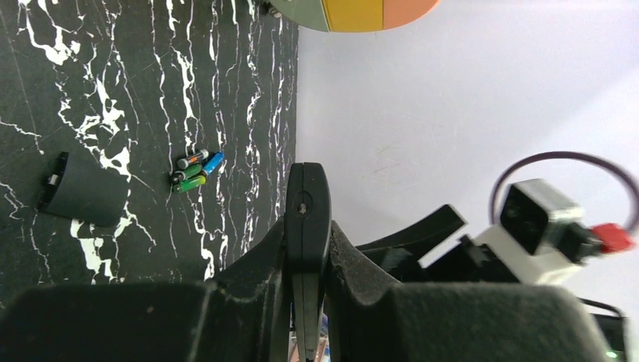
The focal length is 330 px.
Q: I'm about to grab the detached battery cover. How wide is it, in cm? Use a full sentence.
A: Measured across, the detached battery cover comes to 4 centimetres.
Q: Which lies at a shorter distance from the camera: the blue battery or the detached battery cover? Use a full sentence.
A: Between the blue battery and the detached battery cover, the lens is nearest to the detached battery cover.
